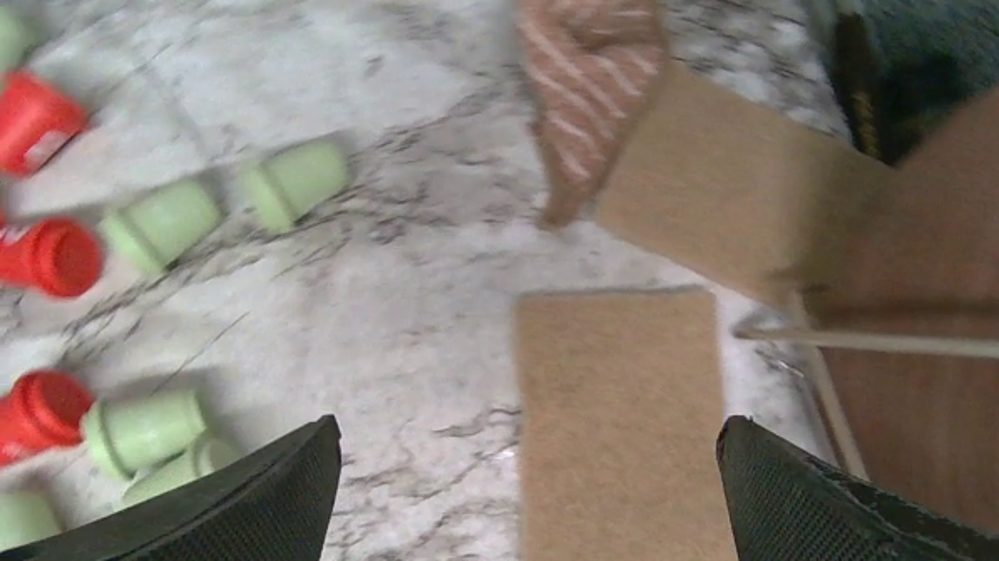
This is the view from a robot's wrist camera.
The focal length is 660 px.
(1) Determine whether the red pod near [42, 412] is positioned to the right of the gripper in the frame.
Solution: no
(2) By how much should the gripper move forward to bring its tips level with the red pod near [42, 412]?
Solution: I'd say 2.8 in.
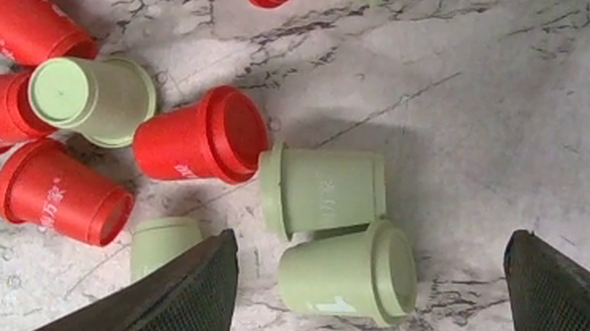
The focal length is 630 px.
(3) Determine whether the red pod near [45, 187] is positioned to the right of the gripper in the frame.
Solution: no
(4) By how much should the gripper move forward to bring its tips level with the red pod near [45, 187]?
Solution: I'd say 2.5 in.
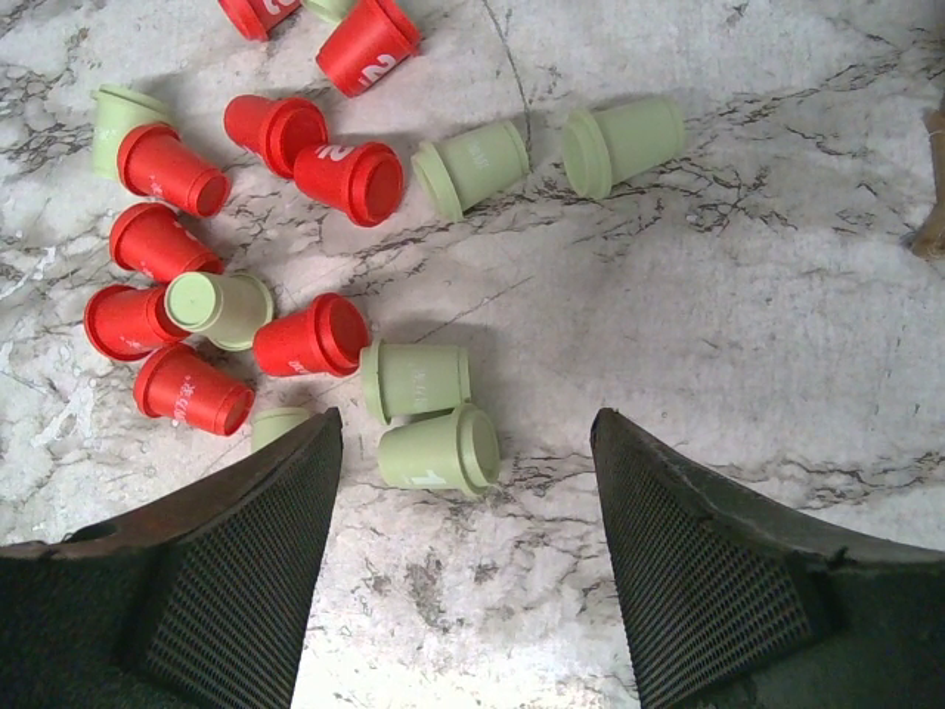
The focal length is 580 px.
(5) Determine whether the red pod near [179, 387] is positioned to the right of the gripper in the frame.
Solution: no
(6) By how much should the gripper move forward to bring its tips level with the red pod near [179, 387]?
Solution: I'd say 2.7 in.
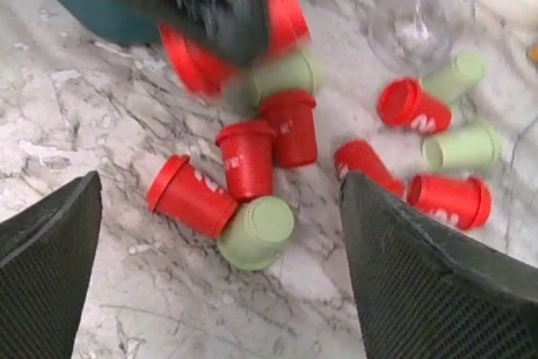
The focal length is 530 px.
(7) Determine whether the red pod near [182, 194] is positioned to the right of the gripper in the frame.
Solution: no
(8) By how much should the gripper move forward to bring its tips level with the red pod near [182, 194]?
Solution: I'd say 2.6 in.
